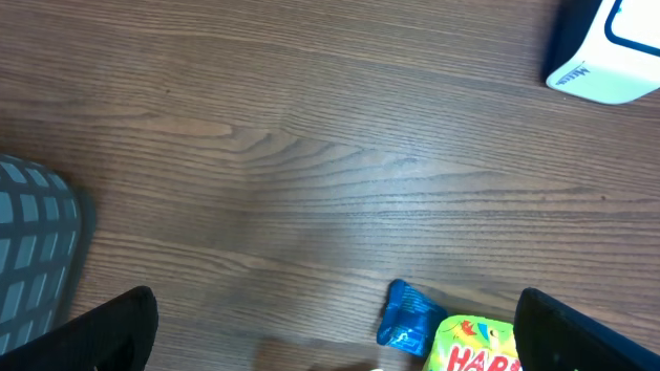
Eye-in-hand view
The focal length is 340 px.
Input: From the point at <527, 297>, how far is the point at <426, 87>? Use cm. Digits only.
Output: 29.9
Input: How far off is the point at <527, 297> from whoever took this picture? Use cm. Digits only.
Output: 8.5
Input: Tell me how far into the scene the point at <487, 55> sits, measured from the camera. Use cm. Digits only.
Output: 35.5
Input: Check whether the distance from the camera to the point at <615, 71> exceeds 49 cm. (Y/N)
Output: N.
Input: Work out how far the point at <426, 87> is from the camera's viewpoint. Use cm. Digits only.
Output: 35.0
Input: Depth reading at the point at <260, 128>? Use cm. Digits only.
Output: 34.2
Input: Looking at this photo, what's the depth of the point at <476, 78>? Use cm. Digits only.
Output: 35.3
